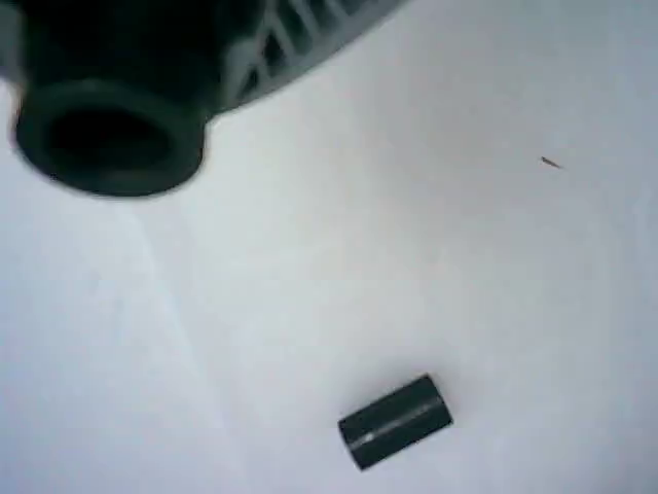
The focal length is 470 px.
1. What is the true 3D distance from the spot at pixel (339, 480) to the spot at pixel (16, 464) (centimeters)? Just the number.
18.2
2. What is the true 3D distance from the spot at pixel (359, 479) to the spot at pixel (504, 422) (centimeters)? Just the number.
8.3
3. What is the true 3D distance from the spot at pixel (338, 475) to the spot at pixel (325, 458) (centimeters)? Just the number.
1.1
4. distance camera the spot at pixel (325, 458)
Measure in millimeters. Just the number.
255
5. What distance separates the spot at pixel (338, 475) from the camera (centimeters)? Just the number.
25.2
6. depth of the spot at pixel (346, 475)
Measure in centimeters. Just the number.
25.1
